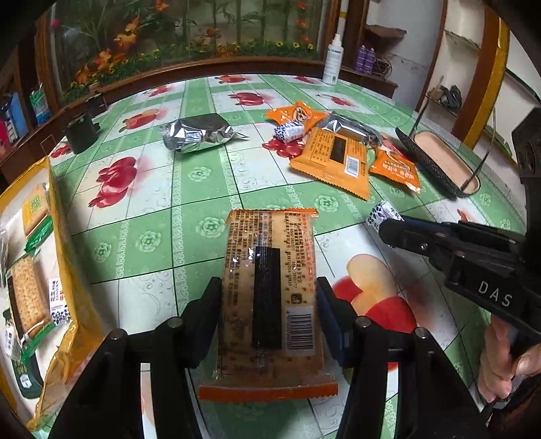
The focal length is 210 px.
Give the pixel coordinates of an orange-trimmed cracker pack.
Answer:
(271, 270)

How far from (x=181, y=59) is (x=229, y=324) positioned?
1.32 metres

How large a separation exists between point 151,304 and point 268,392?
0.301ft

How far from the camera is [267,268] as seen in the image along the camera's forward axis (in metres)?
0.12

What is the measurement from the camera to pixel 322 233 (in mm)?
160

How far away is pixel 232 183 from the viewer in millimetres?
188

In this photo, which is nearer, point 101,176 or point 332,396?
point 332,396

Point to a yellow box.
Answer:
[68, 270]

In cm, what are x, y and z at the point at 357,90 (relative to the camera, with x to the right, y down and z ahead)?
(25.1, -38.6, 45.4)

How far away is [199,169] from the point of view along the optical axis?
19.9 centimetres

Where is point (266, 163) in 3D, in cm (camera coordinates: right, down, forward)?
(-0.2, -6.6, 21.0)

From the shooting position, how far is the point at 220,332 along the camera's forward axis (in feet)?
0.30

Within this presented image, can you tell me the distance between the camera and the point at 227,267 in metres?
0.11

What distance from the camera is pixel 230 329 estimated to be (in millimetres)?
93

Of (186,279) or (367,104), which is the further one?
(367,104)

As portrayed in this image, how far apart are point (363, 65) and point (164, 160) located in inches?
60.13

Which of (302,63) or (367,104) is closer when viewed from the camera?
(367,104)

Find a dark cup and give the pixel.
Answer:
[81, 128]

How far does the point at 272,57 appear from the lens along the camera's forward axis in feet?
3.13

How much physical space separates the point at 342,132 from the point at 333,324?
24.0cm
